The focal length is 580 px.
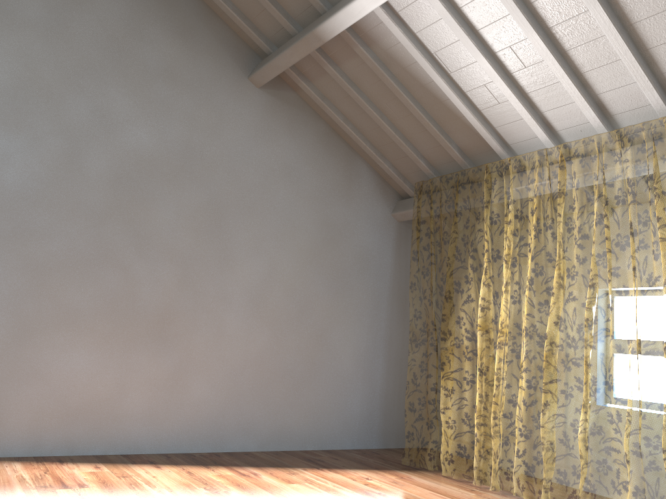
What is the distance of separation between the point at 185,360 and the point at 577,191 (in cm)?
1039

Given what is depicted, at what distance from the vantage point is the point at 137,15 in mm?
4673

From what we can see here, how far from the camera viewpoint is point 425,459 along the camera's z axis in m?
14.2

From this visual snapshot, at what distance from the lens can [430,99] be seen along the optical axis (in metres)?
4.72

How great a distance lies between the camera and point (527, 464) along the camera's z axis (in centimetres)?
1258

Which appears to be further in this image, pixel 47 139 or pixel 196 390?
pixel 196 390

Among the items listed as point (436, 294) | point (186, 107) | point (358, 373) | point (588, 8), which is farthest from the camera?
point (436, 294)

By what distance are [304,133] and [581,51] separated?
8.50ft

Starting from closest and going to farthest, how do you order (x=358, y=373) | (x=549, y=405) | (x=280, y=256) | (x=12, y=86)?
(x=12, y=86) → (x=280, y=256) → (x=358, y=373) → (x=549, y=405)

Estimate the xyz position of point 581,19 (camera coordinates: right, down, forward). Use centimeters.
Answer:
(152, -142, 354)

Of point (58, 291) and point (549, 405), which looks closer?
point (58, 291)

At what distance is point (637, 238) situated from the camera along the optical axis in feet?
35.1

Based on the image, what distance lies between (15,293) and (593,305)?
59.7 feet

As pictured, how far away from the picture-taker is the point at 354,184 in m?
5.79

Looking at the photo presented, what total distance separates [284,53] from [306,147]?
1.04 metres

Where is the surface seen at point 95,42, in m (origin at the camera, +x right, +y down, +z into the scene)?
(-1.84, -1.60, 4.46)

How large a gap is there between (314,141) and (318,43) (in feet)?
4.19

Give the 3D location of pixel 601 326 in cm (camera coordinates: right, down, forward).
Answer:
(559, 161, 1201)

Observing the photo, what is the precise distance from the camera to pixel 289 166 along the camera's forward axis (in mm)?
5374

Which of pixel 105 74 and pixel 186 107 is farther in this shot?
pixel 186 107

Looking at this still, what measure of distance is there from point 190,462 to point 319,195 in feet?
8.61

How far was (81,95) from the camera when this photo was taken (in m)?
4.37

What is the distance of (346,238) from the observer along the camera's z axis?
5681 millimetres
